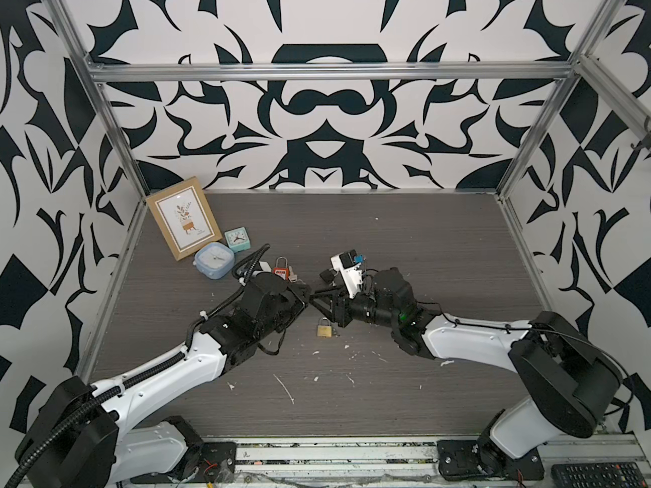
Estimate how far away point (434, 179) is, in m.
1.265
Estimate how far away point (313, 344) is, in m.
0.919
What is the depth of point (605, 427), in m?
0.850
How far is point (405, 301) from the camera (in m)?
0.684
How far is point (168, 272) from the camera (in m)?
1.037
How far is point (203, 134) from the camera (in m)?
1.122
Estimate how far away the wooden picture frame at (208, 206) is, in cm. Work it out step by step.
True span: about 19.0 cm
Edge pixels: (195, 175), (222, 237)
Span in the image = sqrt((222 - 195)^2 + (237 - 175)^2) = 68 px
Focal length: about 380 px
Depth = focal length * true span / span in the image = 380 * 19.0 / 68 = 106.2 cm
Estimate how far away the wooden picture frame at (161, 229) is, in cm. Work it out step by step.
True span: about 19.0 cm
Edge pixels: (145, 198), (177, 260)
Span in the image = sqrt((177 - 145)^2 + (260 - 198)^2) = 70 px
Depth = focal length * true span / span in the image = 380 * 19.0 / 70 = 103.1 cm
